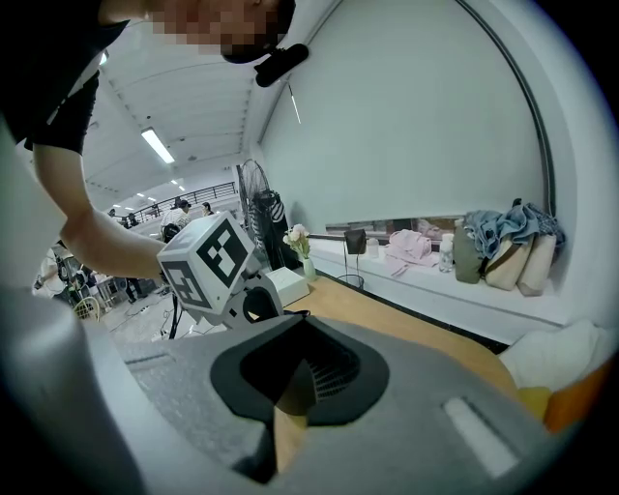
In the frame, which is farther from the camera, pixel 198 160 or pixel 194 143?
pixel 198 160

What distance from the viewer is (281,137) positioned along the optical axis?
1.726 metres

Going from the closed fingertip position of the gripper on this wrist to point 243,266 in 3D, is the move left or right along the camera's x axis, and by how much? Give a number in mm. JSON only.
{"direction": "left", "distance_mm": 65}

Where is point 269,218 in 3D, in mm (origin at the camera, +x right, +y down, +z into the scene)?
(-481, -329, 1822)

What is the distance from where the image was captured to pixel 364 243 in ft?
3.550

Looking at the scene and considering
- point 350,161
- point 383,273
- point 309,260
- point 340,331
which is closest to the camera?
point 340,331

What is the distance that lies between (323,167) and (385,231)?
82.2 cm

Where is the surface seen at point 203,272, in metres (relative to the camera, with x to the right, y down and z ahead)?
(-0.088, 0.024, 0.108)

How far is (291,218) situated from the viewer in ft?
7.494

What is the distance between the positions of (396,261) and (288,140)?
5.925 ft

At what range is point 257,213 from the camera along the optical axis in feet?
5.872

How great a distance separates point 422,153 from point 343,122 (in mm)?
644

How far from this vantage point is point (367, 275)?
97.6 cm

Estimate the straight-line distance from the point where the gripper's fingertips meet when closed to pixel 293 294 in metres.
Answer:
0.499

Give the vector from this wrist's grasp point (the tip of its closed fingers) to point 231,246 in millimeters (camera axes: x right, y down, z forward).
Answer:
(-73, -51, 38)

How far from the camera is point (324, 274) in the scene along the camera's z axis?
1507 mm

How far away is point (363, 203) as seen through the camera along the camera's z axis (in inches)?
42.37

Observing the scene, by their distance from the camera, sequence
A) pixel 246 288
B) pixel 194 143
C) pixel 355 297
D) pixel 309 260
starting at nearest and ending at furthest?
pixel 246 288 < pixel 355 297 < pixel 309 260 < pixel 194 143

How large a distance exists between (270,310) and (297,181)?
5.912ft

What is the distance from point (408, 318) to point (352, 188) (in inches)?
39.90

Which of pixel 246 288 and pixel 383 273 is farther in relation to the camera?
pixel 383 273

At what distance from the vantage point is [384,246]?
40.43 inches

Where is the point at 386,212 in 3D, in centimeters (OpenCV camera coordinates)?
(55.2, -21.9, 93.1)

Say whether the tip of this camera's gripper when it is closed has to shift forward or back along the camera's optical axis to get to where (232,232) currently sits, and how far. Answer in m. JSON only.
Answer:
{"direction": "forward", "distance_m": 0.043}

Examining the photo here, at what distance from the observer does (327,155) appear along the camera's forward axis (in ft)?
3.925

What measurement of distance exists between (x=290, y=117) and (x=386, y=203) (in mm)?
1517

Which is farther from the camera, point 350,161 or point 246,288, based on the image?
point 350,161
